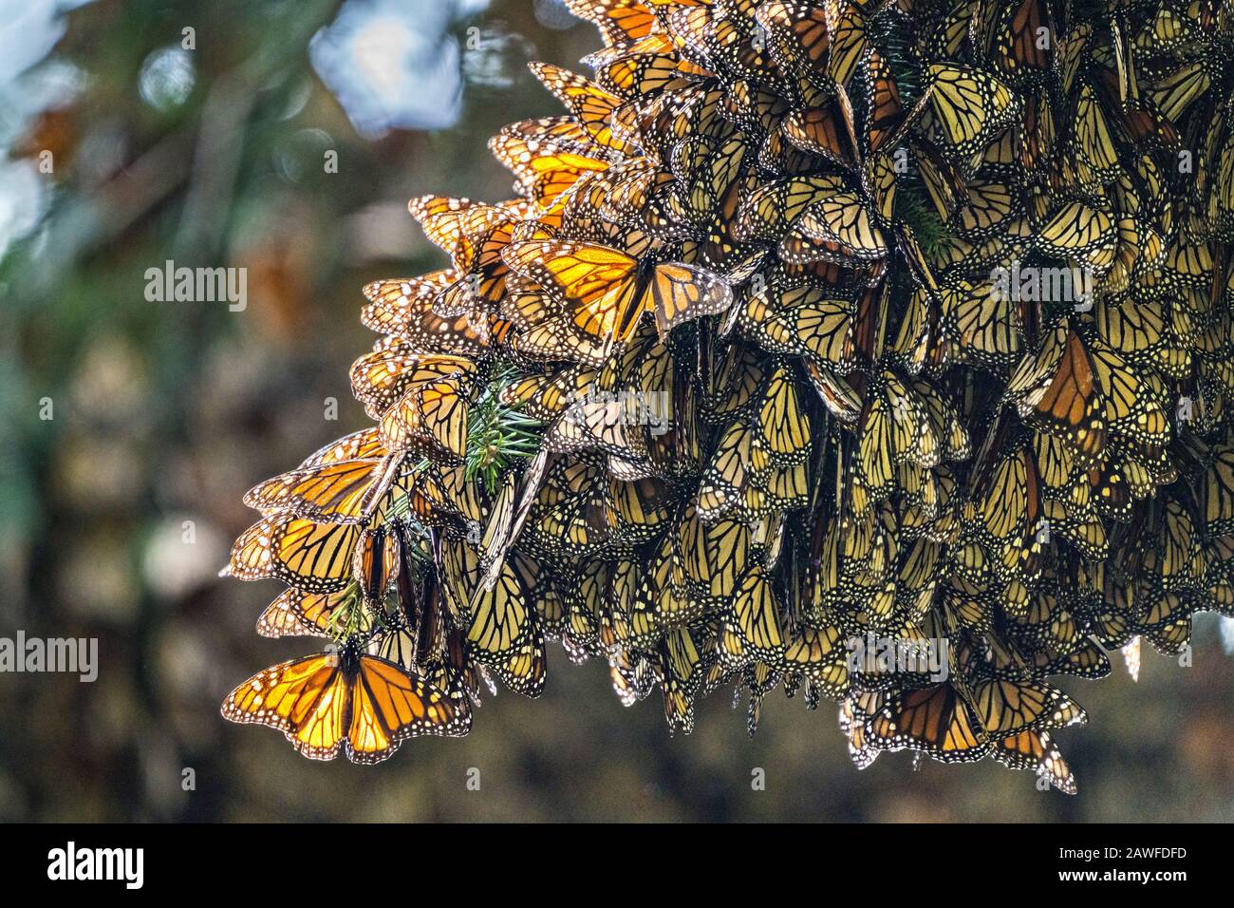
<question>Determine the distance from point [1035, 389] to the monarch butterfly at [345, 705]. (Unit: centimetres) No need to be exact.</question>
<answer>28</answer>
<question>Determine the distance from point [1129, 609] to point [1201, 343]. (Unit: centimetres) No need to be exact.</question>
<answer>11</answer>
<question>Work out how far point [1201, 343] is from the camera's viewpoint. (Unit: centimetres) No need to be exact.</question>
<answer>57</answer>
<question>distance from camera to the monarch butterfly at [345, 705]? (Unit: centimetres) No need to be exact.</question>
<answer>56</answer>
<question>Does point [1129, 609] sit beyond the 40 centimetres mark from the camera? True or false?</question>
<answer>True</answer>
<question>What's the distance from my viewpoint to point [1035, 389]? (Unit: centimetres) No need to be exact.</question>
<answer>54</answer>
<question>Need depth of point [526, 456] from the camera. (Unit: centimetres) No need to be exact.</question>
<answer>55</answer>
